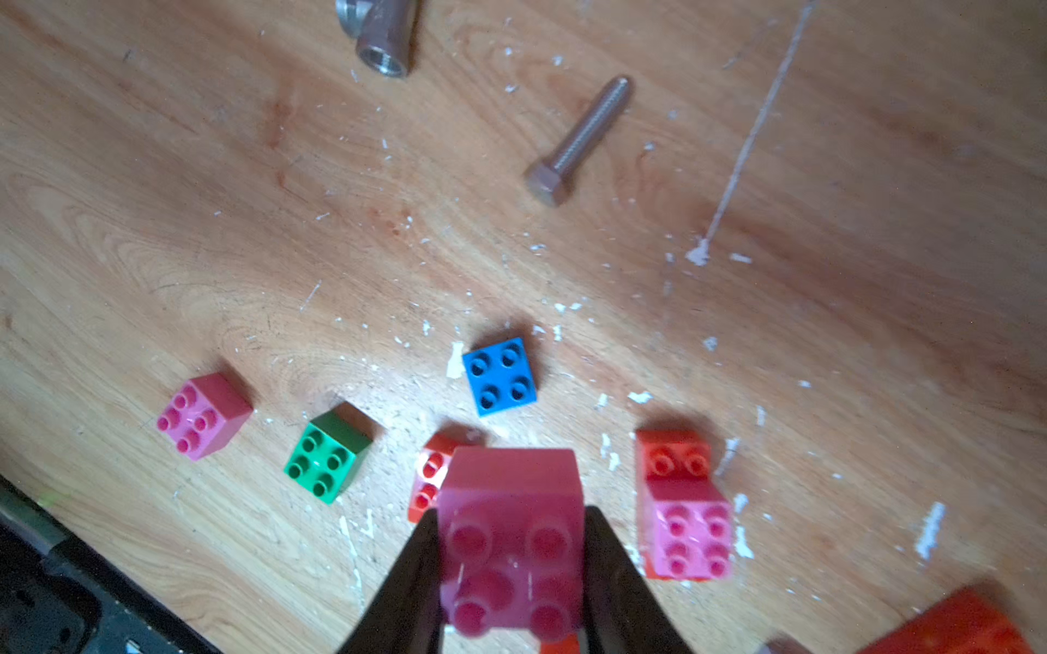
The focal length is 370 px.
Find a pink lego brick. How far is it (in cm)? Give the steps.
Pixel: (510, 509)
Edges: (441, 543), (583, 546)
Size in pixels = √((583 - 441)² + (546 - 543)²) = 142 px
Physical size ≈ 2.8 cm
Distance = focal length · physical size / size in pixels = 370 · 2.8 / 142 = 7.3 cm
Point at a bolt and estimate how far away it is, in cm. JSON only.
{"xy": [550, 171], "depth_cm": 17.9}
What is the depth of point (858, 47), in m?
0.181
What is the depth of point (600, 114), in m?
0.183
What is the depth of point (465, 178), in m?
0.203
